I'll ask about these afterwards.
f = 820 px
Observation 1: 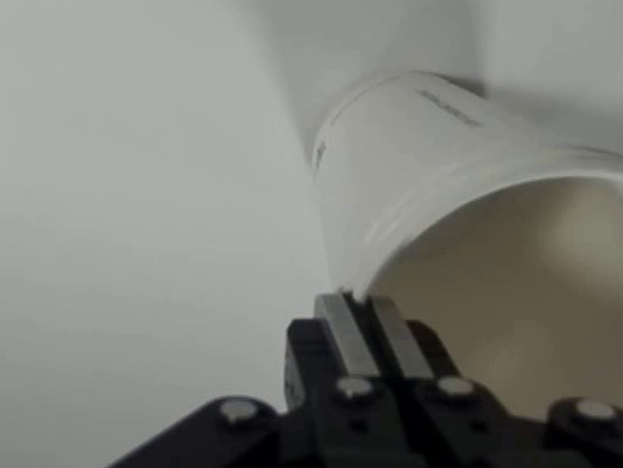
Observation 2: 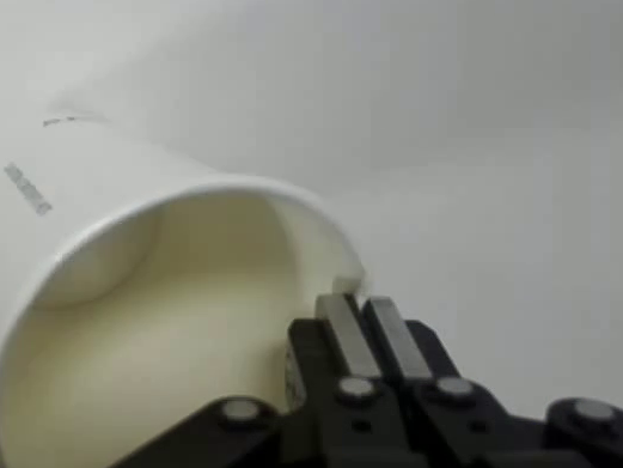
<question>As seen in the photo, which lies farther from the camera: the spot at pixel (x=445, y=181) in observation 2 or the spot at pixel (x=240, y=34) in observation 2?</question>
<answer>the spot at pixel (x=445, y=181) in observation 2</answer>
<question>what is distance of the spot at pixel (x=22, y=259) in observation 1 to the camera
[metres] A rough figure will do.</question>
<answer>0.27 m</answer>
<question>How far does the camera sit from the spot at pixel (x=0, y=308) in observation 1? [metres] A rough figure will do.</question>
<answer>0.28 m</answer>
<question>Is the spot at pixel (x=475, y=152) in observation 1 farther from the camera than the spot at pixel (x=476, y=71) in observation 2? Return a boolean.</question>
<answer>false</answer>
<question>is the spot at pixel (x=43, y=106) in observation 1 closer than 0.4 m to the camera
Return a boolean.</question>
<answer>true</answer>
